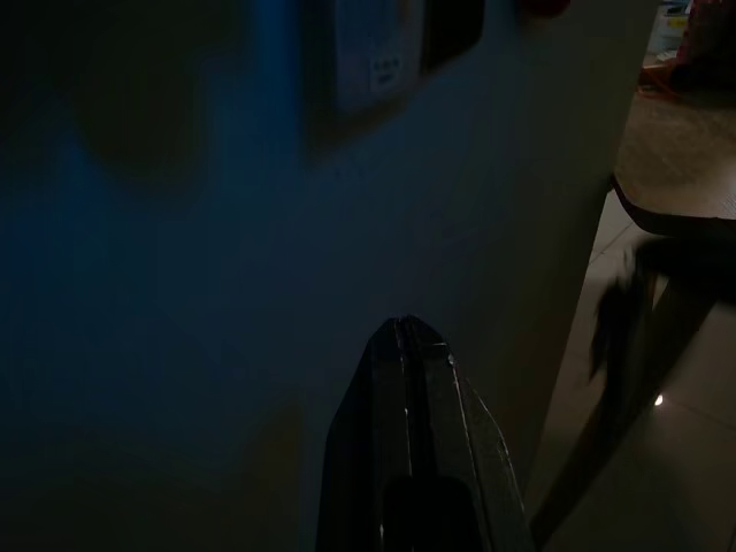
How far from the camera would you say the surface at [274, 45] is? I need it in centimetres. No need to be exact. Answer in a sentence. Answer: The distance between the lens and the surface at [274, 45] is 12 centimetres.
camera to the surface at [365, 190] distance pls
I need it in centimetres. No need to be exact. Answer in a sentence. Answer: In camera coordinates, the surface at [365, 190] has a depth of 18 centimetres.
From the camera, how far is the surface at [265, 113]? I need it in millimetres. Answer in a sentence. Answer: The surface at [265, 113] lies at roughly 131 millimetres from the camera.
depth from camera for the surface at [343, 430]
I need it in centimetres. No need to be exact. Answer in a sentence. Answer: From the viewpoint of this photo, the surface at [343, 430] is 8 centimetres away.
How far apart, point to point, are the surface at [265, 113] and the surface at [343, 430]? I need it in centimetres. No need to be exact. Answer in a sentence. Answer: In the real scene, the surface at [265, 113] and the surface at [343, 430] are separated by 9 centimetres, point to point.
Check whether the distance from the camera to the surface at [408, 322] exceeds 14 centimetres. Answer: No.
